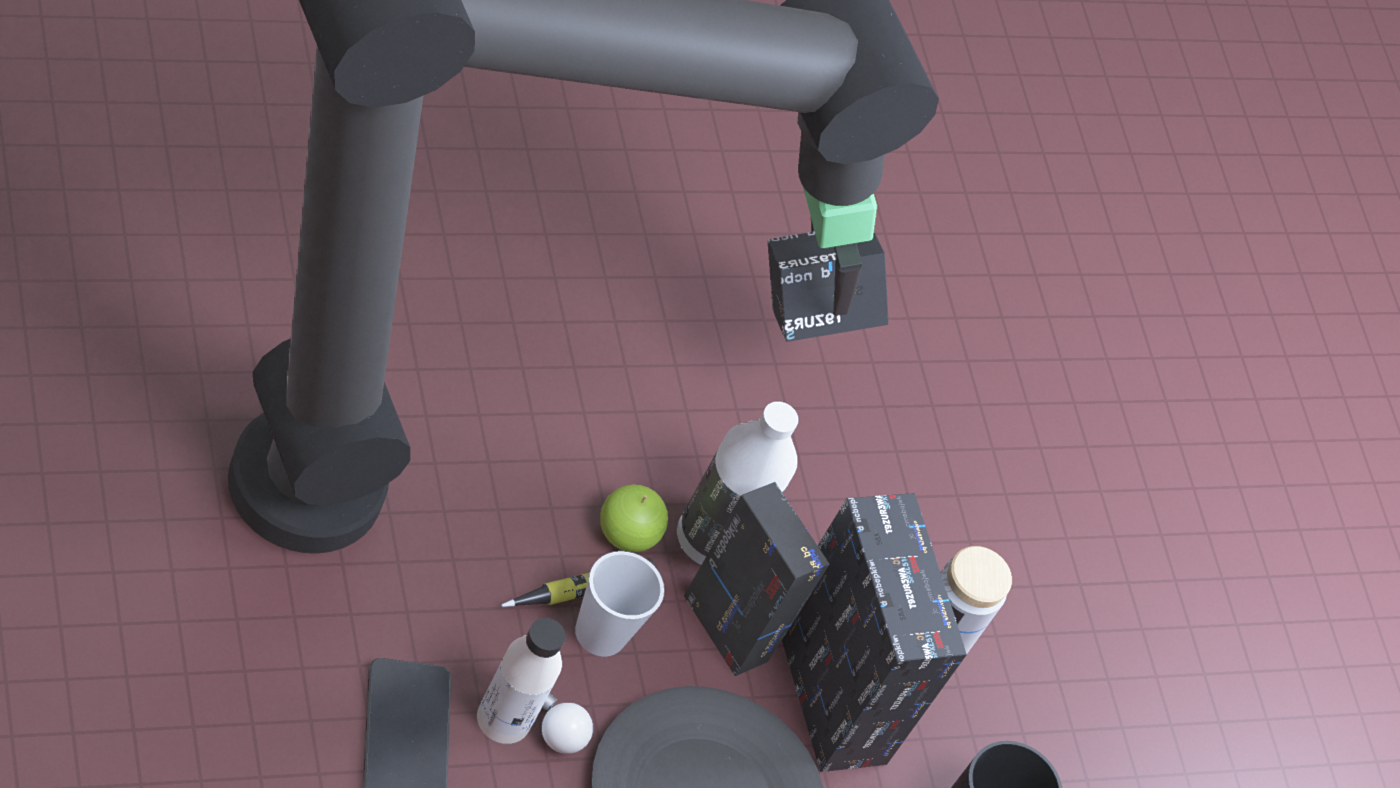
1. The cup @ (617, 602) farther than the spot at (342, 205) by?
1.4 feet
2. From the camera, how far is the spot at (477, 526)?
9.7 feet
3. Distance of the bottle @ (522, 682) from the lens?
9.1 feet
